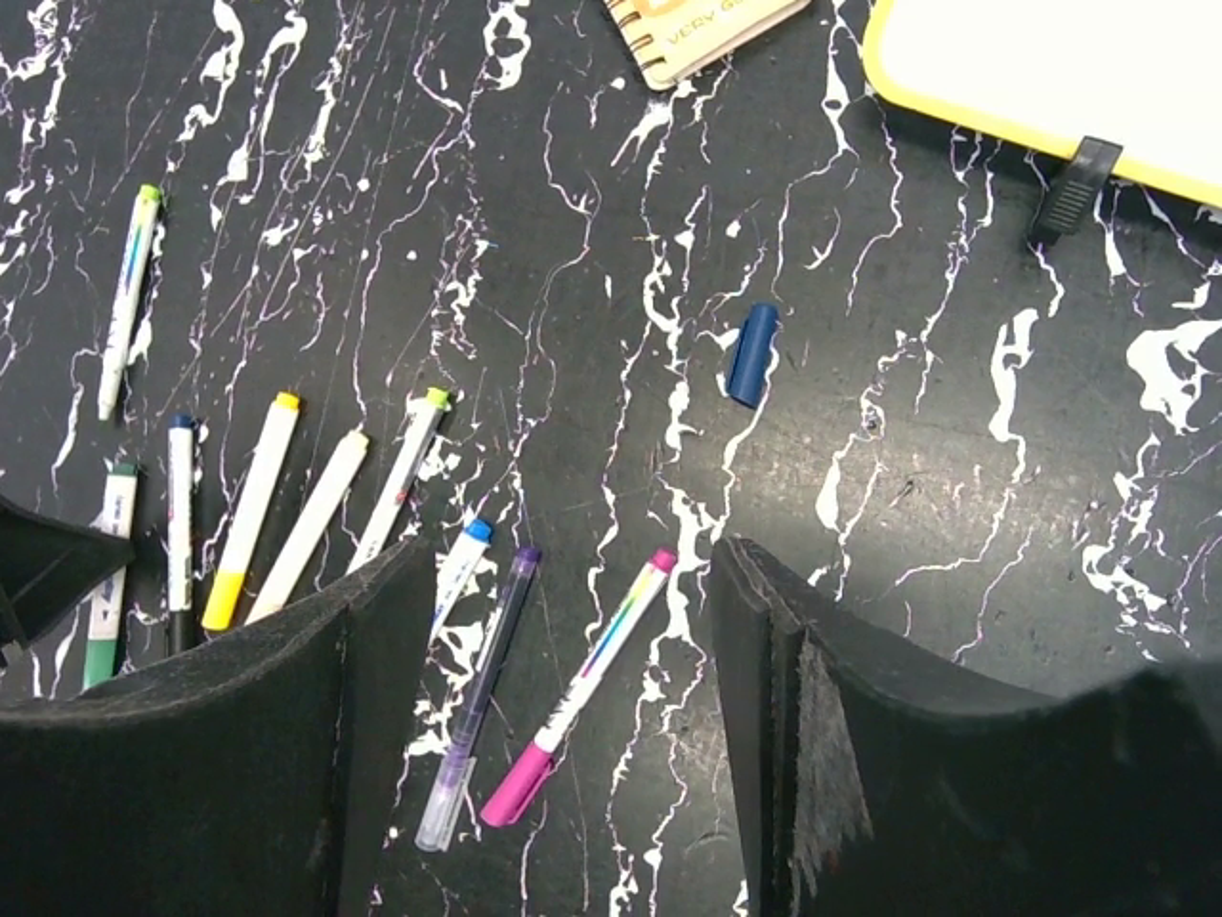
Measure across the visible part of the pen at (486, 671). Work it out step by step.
Actual span ≈ 14.4 cm
Endpoints: (428, 851), (527, 546)
Span in the image = √((527 − 428)² + (851 − 546)²) = 321 px
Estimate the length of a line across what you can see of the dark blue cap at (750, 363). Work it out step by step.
Actual span ≈ 4.1 cm
Endpoints: (741, 403), (765, 305)
Span in the image = √((765 − 741)² + (403 − 305)²) = 101 px
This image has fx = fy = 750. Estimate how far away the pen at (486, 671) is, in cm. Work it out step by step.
Distance from the camera = focal length × actual span / span in the image = 750 × 14.4 / 321 = 33.6 cm
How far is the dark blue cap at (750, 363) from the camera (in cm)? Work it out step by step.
Distance from the camera = focal length × actual span / span in the image = 750 × 4.1 / 101 = 30.4 cm
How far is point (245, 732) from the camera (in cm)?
6.7
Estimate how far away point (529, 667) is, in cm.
33.2
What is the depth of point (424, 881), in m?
0.338
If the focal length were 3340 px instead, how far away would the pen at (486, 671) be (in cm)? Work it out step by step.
Distance from the camera = focal length × actual span / span in the image = 3340 × 14.4 / 321 = 149.8 cm
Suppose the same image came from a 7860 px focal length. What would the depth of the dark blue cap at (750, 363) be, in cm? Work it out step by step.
Distance from the camera = focal length × actual span / span in the image = 7860 × 4.1 / 101 = 319.1 cm
